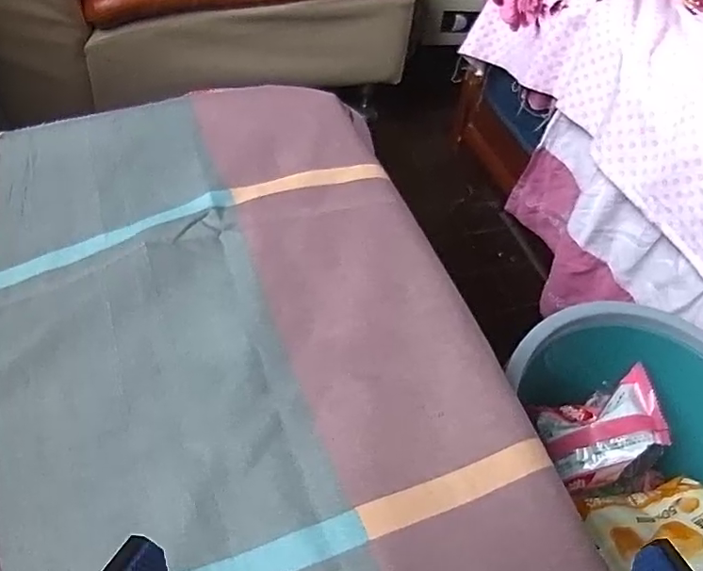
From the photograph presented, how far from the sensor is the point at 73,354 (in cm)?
26.4

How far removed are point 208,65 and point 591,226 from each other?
777mm

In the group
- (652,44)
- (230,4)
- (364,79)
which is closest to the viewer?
(652,44)

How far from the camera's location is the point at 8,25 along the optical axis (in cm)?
82.0

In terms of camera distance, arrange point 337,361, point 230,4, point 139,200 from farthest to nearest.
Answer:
point 230,4 → point 139,200 → point 337,361

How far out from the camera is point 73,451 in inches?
9.08

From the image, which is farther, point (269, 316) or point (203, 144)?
point (203, 144)

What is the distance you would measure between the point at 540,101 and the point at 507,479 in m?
0.557

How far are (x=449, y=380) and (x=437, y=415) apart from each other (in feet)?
0.067

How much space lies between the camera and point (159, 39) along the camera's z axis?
3.155 feet

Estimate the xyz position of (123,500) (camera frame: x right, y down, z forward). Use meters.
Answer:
(-0.097, 0.086, 0.217)

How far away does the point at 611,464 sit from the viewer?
353mm

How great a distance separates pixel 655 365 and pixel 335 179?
0.929 ft

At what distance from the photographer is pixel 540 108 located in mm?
670

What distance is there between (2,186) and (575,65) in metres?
0.571

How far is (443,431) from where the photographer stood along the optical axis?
24.9 cm

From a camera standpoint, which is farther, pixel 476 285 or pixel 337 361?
pixel 476 285

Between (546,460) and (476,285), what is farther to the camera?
(476,285)

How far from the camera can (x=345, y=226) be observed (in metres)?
0.333

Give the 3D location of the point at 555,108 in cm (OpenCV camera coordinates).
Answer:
(23.4, -21.6, 63.6)

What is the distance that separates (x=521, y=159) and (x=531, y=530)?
673 millimetres

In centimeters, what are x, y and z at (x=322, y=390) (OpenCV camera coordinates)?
(-1.3, 4.7, 25.8)

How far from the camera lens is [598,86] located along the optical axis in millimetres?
559
